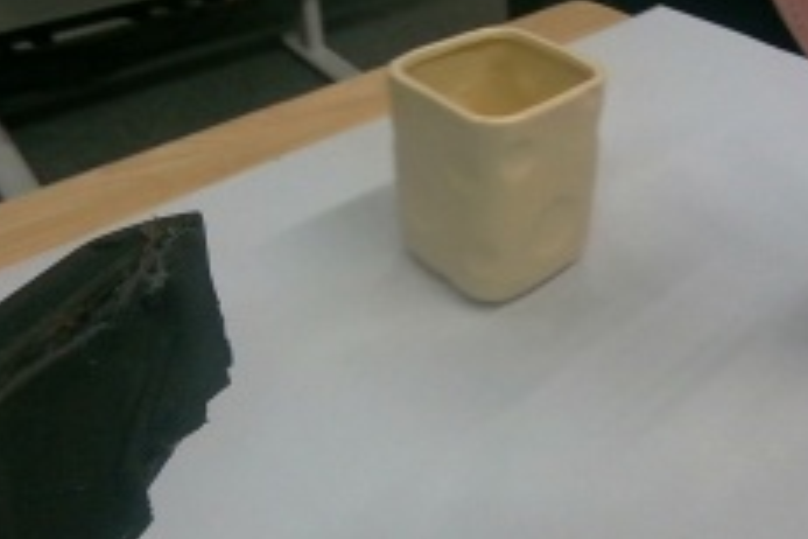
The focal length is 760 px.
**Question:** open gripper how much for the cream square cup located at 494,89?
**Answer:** Roughly 9.6 cm.

